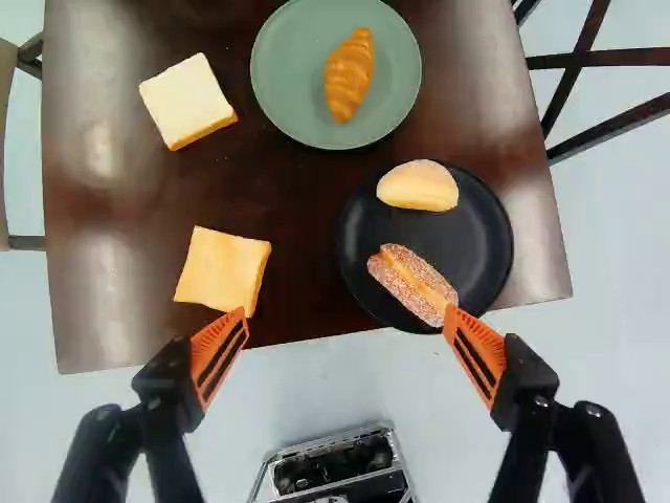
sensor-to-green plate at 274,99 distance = 378 millimeters
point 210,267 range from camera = 355 millimeters
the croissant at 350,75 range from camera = 344 millimeters
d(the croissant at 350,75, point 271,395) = 1158 millimeters
